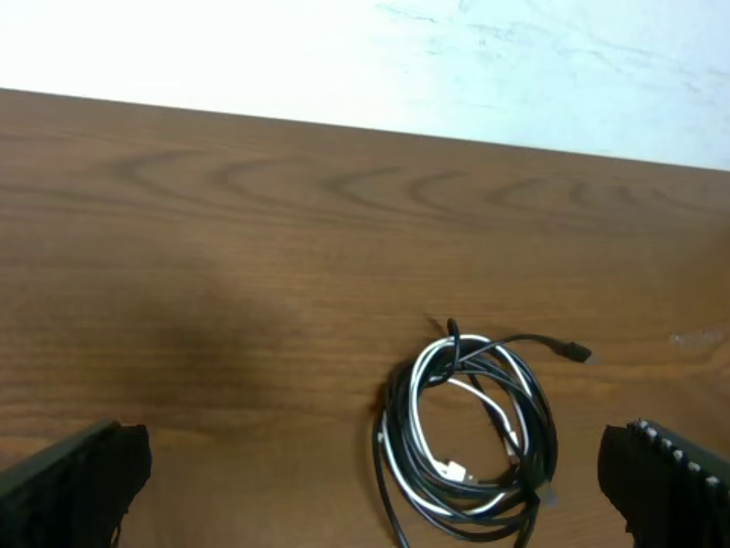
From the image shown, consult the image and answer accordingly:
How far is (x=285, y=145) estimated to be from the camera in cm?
52.9

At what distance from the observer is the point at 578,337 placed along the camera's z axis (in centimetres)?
48.4

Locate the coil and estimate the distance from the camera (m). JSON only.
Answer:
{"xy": [540, 434], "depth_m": 0.392}

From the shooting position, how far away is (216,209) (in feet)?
1.474

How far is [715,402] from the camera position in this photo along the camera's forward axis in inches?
19.05

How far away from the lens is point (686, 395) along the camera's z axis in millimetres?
479

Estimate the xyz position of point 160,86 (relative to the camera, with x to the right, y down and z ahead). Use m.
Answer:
(-0.202, -0.185, 0.490)

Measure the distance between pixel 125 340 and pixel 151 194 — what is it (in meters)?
0.145

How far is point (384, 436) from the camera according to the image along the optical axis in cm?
35.1

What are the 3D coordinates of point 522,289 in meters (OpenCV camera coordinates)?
(0.161, 0.016, 0.502)

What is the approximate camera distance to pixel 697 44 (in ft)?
1.950

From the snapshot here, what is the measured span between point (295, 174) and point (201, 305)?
182mm

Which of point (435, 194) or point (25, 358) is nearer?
point (25, 358)

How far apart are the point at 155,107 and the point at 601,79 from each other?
0.522 meters

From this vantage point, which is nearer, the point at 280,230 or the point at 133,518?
the point at 133,518

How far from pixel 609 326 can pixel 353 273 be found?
0.906 ft

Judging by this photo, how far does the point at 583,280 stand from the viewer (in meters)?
0.539

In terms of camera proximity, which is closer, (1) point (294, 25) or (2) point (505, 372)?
(2) point (505, 372)
